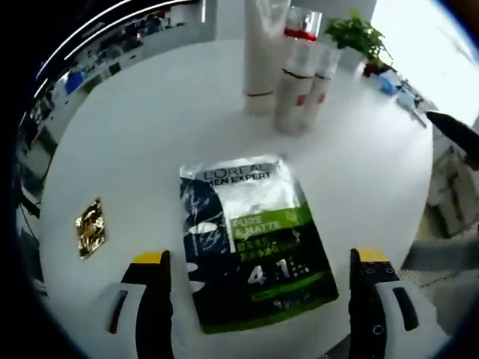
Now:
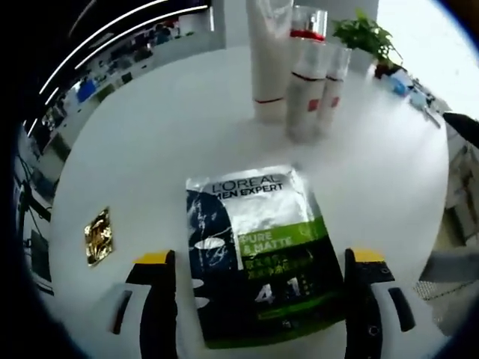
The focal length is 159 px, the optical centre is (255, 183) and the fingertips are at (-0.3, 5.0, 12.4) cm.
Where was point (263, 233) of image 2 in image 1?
[254, 217]
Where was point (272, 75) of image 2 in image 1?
[264, 71]
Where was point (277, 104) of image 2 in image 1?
[266, 98]
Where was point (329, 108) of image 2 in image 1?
[316, 103]
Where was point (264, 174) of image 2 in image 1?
[253, 163]
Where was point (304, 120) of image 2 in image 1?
[292, 114]
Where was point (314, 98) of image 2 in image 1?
[302, 94]
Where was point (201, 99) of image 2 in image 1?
[192, 91]
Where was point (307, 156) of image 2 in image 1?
[293, 147]
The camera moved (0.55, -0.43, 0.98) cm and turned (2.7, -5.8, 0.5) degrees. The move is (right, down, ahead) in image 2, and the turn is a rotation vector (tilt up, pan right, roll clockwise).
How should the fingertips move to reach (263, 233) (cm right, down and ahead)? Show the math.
Same point in image 1: (254, 217)
Lens distortion: small
Corrected for the turn = (254, 217) rotated by (-2.7, 5.8, -0.5) degrees = (271, 225)
Shift in x = 271 - 263 = 8 px, too small to triangulate
Estimated depth ≈ 12.2 cm
Right of the camera ≈ 0.6 cm
Down from the camera ≈ 4.0 cm
Offset = (right, down, depth) - fingertips = (0.6, 4.0, 12.2) - (-0.3, 5.0, 12.4) = (0.9, -1.0, -0.2) cm
If I closed now, would that point be between the fingertips? maybe
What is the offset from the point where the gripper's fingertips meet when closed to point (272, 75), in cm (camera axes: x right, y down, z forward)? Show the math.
Same point in image 1: (264, 71)
Lens distortion: too large to triangulate
Estimated depth ≈ 15.3 cm
Right of the camera ≈ 2.0 cm
Down from the camera ≈ -12.7 cm
Offset = (right, down, depth) - fingertips = (2.0, -12.7, 15.3) - (-0.3, 5.0, 12.4) = (2.3, -17.7, 2.9) cm
If I closed now, would that point be between the fingertips? no
